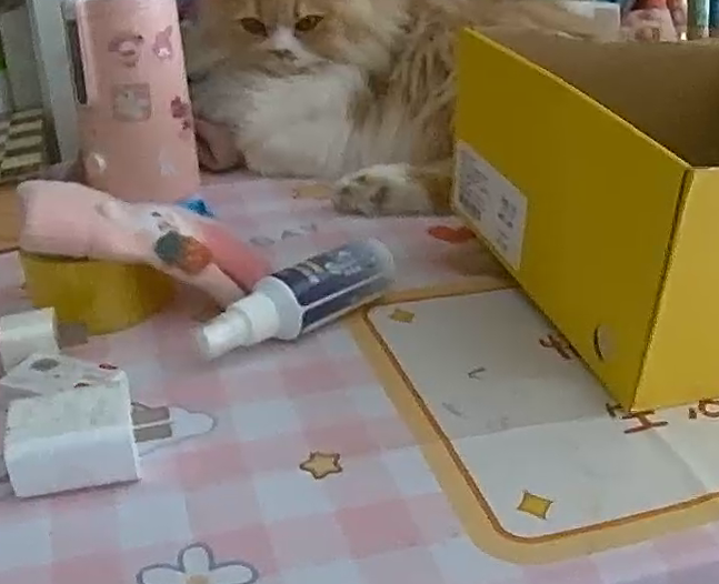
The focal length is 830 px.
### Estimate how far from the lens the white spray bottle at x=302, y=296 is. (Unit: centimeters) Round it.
Approx. 40 cm

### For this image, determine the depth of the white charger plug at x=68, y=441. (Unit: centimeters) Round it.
Approx. 30 cm

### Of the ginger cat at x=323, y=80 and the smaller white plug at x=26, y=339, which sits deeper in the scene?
The ginger cat

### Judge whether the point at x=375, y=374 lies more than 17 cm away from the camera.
Yes

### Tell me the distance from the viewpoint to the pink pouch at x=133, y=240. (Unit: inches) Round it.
Approx. 16 in

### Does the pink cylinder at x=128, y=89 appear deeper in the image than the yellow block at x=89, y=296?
Yes

